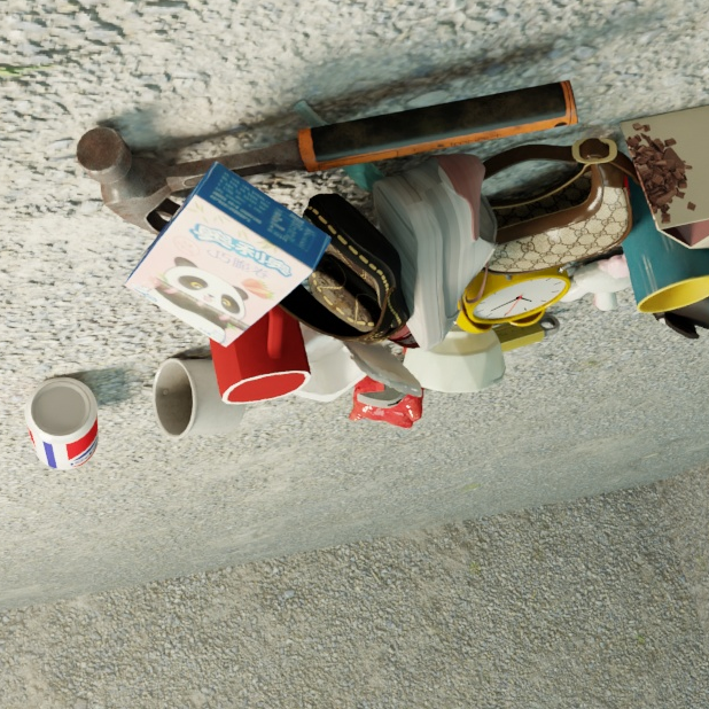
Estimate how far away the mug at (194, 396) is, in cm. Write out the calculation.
Edges: (154, 407), (245, 407)
Real span parallel to the image plane: about 9.6 cm
Span in the image = 245 - 154 = 91 px
Focal length: about 1050 px
Distance = focal length * real span / span in the image = 1050 * 9.6 / 91 = 110.8 cm
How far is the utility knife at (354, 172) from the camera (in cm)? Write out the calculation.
Edges: (293, 106), (373, 182)
Real span parallel to the image plane: about 7.8 cm
Span in the image = sqrt((373 - 293)^2 + (182 - 106)^2) = 110 px
Distance = focal length * real span / span in the image = 1050 * 7.8 / 110 = 74.5 cm
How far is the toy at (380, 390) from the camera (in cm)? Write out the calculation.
Edges: (384, 344), (384, 422)
Real span parallel to the image plane: about 9.7 cm
Span in the image = 422 - 344 = 78 px
Distance = focal length * real span / span in the image = 1050 * 9.7 / 78 = 130.6 cm
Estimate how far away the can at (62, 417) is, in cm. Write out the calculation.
Edges: (62, 377), (62, 469)
Real span parallel to the image plane: about 9.8 cm
Span in the image = 469 - 377 = 92 px
Distance = focal length * real span / span in the image = 1050 * 9.8 / 92 = 111.8 cm
